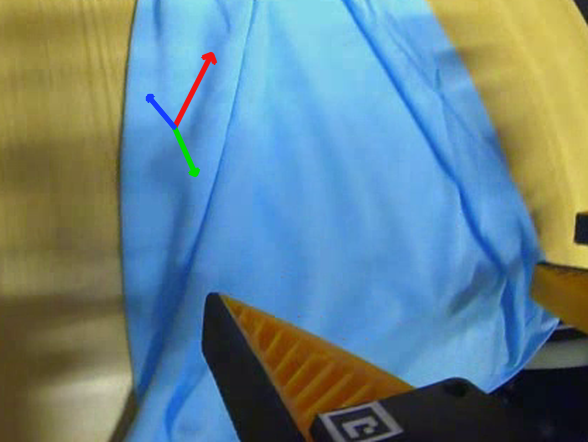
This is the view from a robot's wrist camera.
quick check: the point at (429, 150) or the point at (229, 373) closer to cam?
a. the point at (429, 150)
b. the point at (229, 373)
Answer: b
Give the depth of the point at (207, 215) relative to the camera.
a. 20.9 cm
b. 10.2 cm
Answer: a
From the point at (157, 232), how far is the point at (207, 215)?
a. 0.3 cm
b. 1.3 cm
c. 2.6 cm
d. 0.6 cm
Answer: c
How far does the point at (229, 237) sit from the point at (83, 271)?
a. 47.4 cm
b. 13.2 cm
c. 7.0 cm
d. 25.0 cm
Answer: c
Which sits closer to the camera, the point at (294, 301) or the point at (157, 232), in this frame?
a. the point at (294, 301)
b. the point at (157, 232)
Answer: b
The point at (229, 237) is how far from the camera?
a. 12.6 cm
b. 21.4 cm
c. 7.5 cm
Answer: b
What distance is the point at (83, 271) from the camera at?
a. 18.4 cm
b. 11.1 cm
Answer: a
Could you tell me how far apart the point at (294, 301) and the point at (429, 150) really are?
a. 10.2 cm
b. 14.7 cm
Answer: b
